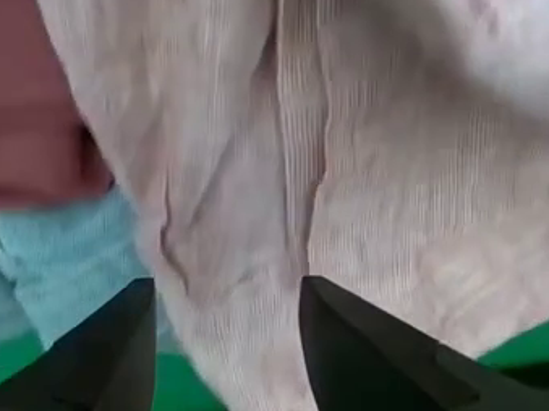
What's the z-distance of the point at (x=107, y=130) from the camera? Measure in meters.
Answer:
0.110 m.
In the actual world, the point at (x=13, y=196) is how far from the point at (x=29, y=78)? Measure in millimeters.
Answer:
32 mm.
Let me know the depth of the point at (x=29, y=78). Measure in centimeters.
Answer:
10.5 cm.
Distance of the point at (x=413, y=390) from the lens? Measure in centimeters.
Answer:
6.9 cm.
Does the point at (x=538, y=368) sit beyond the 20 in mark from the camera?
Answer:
No.
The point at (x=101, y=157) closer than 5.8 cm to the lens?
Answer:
No.
